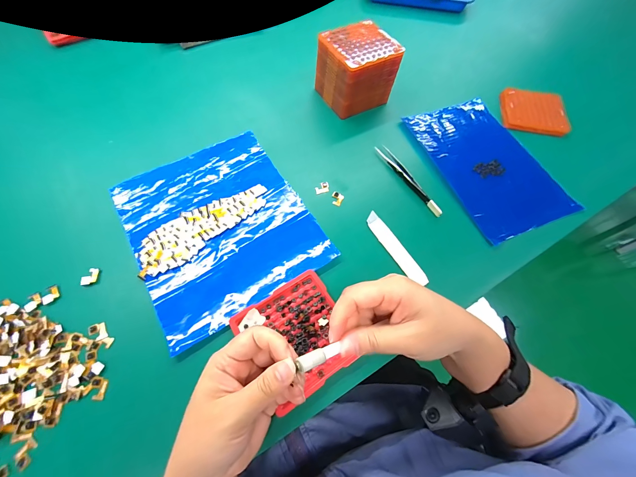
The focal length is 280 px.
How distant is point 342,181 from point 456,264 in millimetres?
172

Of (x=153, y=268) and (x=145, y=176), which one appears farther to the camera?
(x=145, y=176)

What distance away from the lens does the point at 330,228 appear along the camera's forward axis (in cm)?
33.2

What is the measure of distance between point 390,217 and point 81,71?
544mm

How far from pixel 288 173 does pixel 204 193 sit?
4.34 inches

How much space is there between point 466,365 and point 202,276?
0.889 ft

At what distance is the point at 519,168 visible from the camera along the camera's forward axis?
0.385 meters

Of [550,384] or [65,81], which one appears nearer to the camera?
[550,384]

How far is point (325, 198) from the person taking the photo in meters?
0.350

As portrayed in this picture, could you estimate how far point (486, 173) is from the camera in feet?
1.249

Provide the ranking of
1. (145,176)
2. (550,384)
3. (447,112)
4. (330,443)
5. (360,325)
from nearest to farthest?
(360,325)
(550,384)
(330,443)
(145,176)
(447,112)

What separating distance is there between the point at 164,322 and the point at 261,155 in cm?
23.4

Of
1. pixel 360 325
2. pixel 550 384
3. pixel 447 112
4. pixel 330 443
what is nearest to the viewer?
pixel 360 325

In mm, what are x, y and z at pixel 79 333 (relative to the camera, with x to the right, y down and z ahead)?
(-233, 93, 269)

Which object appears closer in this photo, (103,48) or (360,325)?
(360,325)

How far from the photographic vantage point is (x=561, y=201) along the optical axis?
1.181ft

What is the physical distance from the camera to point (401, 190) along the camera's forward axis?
0.356 metres

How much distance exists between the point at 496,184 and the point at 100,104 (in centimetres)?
59.7

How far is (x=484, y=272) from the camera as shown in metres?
0.322

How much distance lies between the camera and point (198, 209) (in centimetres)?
33.4

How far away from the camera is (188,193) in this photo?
347 millimetres

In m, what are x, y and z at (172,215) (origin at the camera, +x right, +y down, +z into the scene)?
(-0.175, -0.028, 0.332)

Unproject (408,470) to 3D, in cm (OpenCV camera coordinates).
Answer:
(7.8, 20.2, 24.0)
